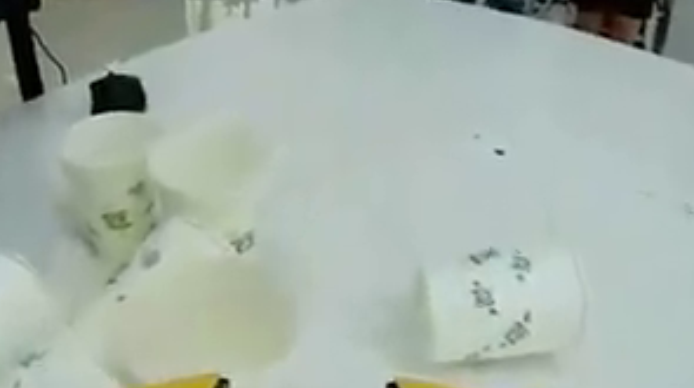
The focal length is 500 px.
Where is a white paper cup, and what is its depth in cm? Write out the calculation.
Location: (210, 170)
Edges: (148, 166), (261, 192)
Span in pixels = √((261 - 148)² + (192 - 166)²) = 116 px
Real span ≈ 6.7 cm
Distance from the camera = focal length · real span / span in pixels = 500 · 6.7 / 116 = 28.9 cm
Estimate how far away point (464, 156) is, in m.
0.45
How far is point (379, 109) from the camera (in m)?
0.53
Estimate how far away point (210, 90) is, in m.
0.57
